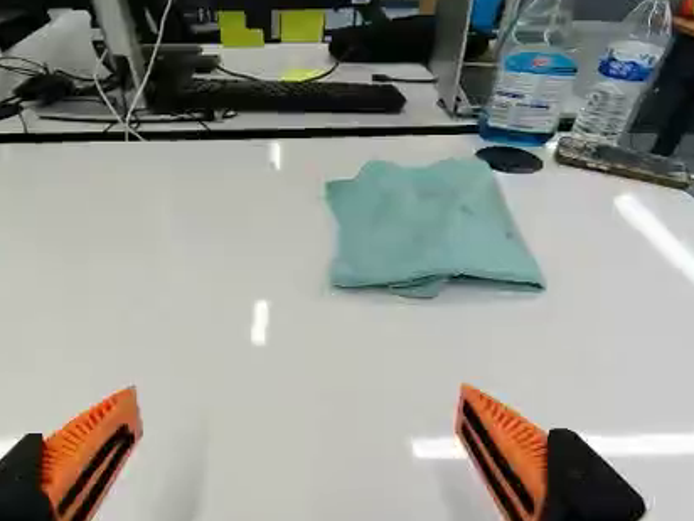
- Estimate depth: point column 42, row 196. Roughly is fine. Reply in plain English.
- Close to 46 cm.
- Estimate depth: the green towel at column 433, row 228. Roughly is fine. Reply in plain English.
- Close to 41 cm.
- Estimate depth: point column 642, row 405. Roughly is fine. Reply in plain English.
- Close to 30 cm.
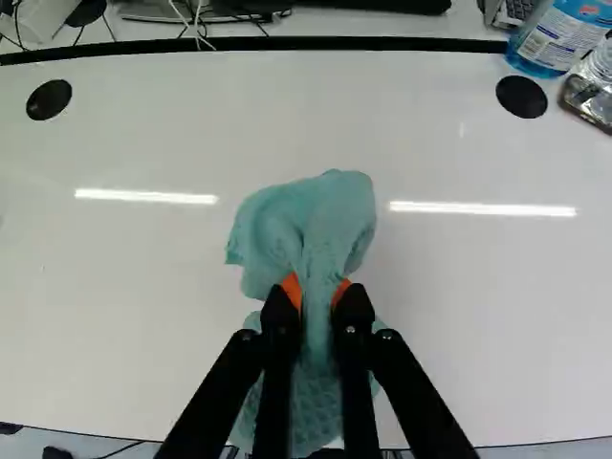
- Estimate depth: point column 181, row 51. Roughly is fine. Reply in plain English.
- Close to 42 cm.
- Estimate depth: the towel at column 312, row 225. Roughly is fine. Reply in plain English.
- Close to 14 cm.
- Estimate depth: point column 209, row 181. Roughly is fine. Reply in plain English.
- Close to 35 cm.
